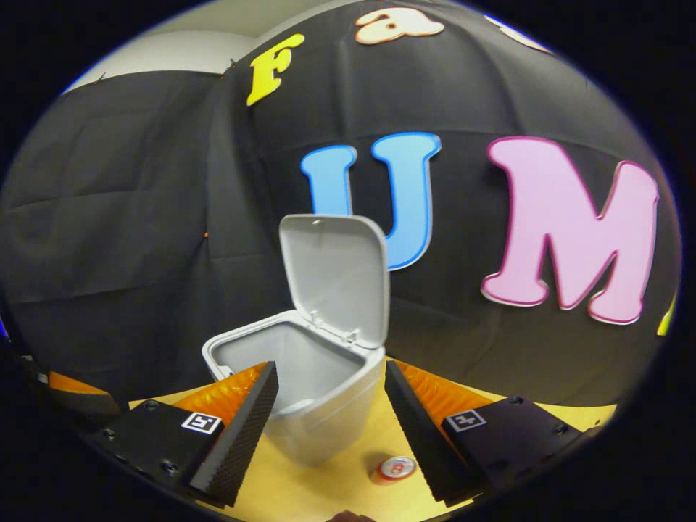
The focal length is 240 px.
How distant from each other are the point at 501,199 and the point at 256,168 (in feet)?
2.168

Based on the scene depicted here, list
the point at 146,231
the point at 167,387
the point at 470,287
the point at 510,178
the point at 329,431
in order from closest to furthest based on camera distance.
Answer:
the point at 329,431 → the point at 510,178 → the point at 470,287 → the point at 146,231 → the point at 167,387

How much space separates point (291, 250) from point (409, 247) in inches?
8.68

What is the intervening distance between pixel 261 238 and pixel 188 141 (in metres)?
0.495

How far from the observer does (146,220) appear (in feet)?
1.751

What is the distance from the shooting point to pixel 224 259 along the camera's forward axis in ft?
2.467

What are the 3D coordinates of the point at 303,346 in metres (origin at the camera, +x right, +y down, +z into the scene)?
(-0.080, 0.177, 0.394)

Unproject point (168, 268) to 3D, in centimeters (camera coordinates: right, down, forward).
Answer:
(-60.7, 2.5, 62.1)

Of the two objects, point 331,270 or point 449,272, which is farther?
point 449,272

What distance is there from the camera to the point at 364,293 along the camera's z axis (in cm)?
28.6

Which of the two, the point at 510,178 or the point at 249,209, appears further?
the point at 249,209

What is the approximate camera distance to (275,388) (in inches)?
4.91

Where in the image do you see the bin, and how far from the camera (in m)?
(307, 406), 0.185 m

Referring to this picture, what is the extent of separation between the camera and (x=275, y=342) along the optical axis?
37.4cm

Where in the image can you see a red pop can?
(394, 469)

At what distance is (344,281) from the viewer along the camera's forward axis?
1.003ft

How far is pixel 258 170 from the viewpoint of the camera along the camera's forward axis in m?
0.631

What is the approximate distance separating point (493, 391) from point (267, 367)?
0.561 m

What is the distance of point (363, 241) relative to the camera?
26.0 centimetres
